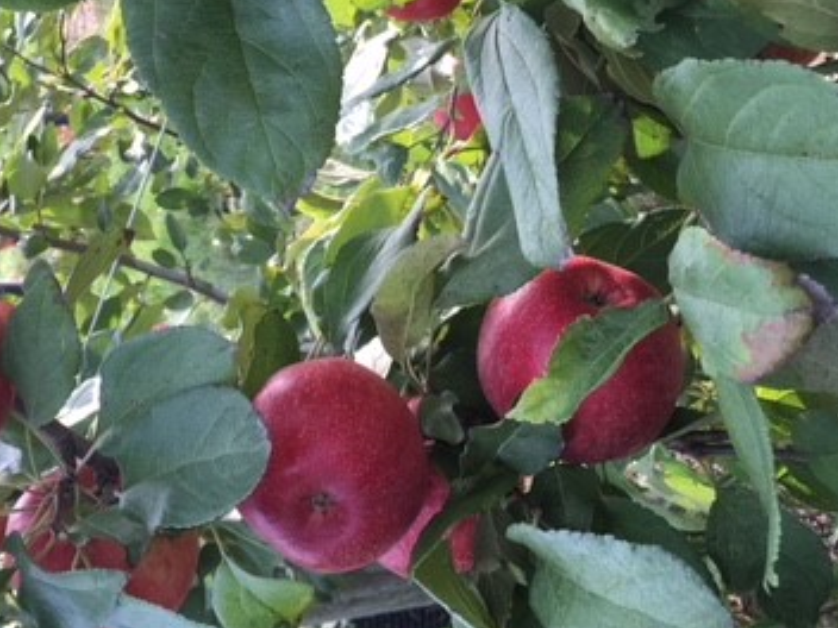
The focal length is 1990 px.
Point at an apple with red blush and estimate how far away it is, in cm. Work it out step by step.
Position in the image: (541, 334)
Opposite edges: (503, 296), (667, 424)
Span in the image = √((667 − 503)² + (424 − 296)²) = 208 px
Actual span ≈ 7.3 cm
Depth = focal length × actual span ÷ span in the image = 1990 × 7.3 ÷ 208 = 69.8 cm
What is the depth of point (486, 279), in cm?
68.0
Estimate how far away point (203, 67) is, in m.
0.637
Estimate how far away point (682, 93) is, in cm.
60.5
